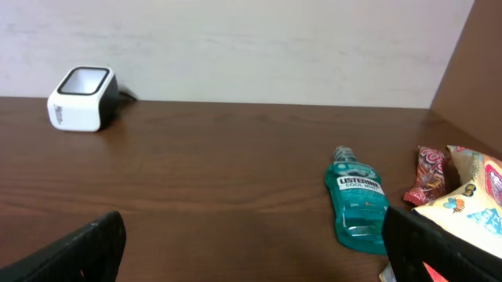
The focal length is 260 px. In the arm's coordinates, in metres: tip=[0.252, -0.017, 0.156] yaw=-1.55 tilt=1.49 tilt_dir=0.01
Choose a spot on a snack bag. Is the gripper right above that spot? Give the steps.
Snack bag: pixel (464, 211)
Where the gripper would land: below the image
Offset right in the image ≈ 0.236 m
Offset up in the image ≈ 0.132 m
Image right, in the arm's axes = (cos(yaw), sin(yaw)) = (cos(-1.55), sin(-1.55)) = (0.021, -1.000)
Image up, in the arm's axes = (-sin(yaw), cos(yaw)) = (1.000, 0.021)
Move = offset right × image right + offset up × image up = 0.236 × (0.021, -1.000) + 0.132 × (1.000, 0.021) = (0.137, -0.233) m
Target = tip + move = (0.252, -0.017) + (0.137, -0.233) = (0.389, -0.250) m
Length of the move = √(0.137² + (-0.233)²) = 0.270 m
Lined up (within 0.02 m)? 0.270 ≥ 0.02, so no
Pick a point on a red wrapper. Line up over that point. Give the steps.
Red wrapper: pixel (427, 189)
Where the gripper would land: below the image
Offset right in the image ≈ 0.253 m
Offset up in the image ≈ 0.205 m
Image right, in the arm's axes = (cos(yaw), sin(yaw)) = (cos(-1.55), sin(-1.55)) = (0.021, -1.000)
Image up, in the arm's axes = (-sin(yaw), cos(yaw)) = (1.000, 0.021)
Move = offset right × image right + offset up × image up = 0.253 × (0.021, -1.000) + 0.205 × (1.000, 0.021) = (0.210, -0.249) m
Target = tip + move = (0.252, -0.017) + (0.210, -0.249) = (0.462, -0.266) m
Length of the move = √(0.210² + (-0.249)²) = 0.326 m
Lined up to begin with (within 0.02 m)? 0.326 ≥ 0.02, so no
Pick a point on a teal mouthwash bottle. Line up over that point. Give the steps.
Teal mouthwash bottle: pixel (353, 179)
Where the gripper would land: below the image
Offset right in the image ≈ 0.145 m
Offset up in the image ≈ 0.203 m
Image right, in the arm's axes = (cos(yaw), sin(yaw)) = (cos(-1.55), sin(-1.55)) = (0.021, -1.000)
Image up, in the arm's axes = (-sin(yaw), cos(yaw)) = (1.000, 0.021)
Move = offset right × image right + offset up × image up = 0.145 × (0.021, -1.000) + 0.203 × (1.000, 0.021) = (0.206, -0.141) m
Target = tip + move = (0.252, -0.017) + (0.206, -0.141) = (0.458, -0.158) m
Length of the move = √(0.206² + (-0.141)²) = 0.250 m
Lined up to begin with (within 0.02 m)? 0.250 ≥ 0.02, so no
